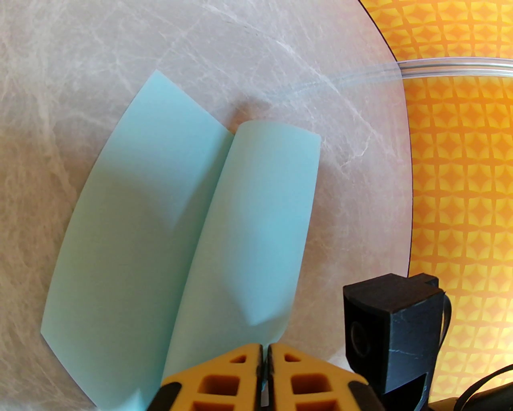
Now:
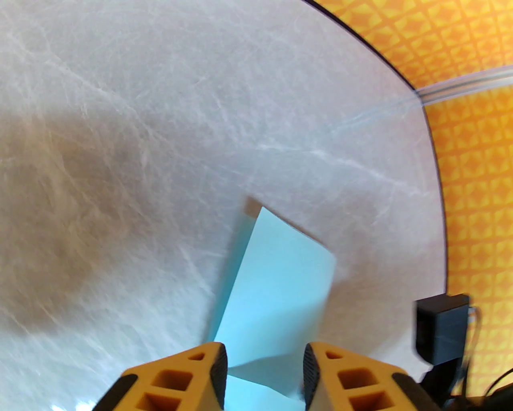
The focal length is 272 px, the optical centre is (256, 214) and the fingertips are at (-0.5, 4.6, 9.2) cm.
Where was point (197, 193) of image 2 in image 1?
[94, 28]
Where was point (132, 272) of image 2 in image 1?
out of view
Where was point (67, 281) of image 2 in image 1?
out of view
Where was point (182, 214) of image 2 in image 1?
[60, 50]
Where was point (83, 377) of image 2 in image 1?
out of view
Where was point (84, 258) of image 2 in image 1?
out of view
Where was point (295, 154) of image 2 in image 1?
[254, 33]
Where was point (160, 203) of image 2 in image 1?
[36, 32]
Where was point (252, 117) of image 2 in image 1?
out of view
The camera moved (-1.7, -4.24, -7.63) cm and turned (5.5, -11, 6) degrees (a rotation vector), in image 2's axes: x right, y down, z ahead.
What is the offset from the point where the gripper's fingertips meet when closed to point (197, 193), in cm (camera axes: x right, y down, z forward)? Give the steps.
Same point in image 1: (94, 28)
Lens distortion: too large to triangulate
Estimated depth ≈ 15.6 cm
Right of the camera = (x − centre x) × depth ÷ focal length = (197 − 256) × 15.6 ÷ 272 = -3.4 cm
Down from the camera = (y − centre y) × depth ÷ focal length = (193 − 214) × 15.6 ÷ 272 = -1.2 cm
From the fingertips = (right, down, depth) − fingertips = (-3.4, -1.2, 15.6) − (-0.5, 4.6, 9.2) = (-2.9, -5.8, 6.4) cm
Between the fingers? no
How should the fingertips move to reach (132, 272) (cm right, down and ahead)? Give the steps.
Same point in image 1: out of view, so can't triangulate
Estimated depth ≈ 12.8 cm
Right of the camera ≈ -6.5 cm
Down from the camera ≈ 3.0 cm
From the fingertips = (right, down, depth) − fingertips = (-6.5, 3.0, 12.8) − (-0.5, 4.6, 9.2) = (-6.0, -1.6, 3.6) cm
Between the fingers? no
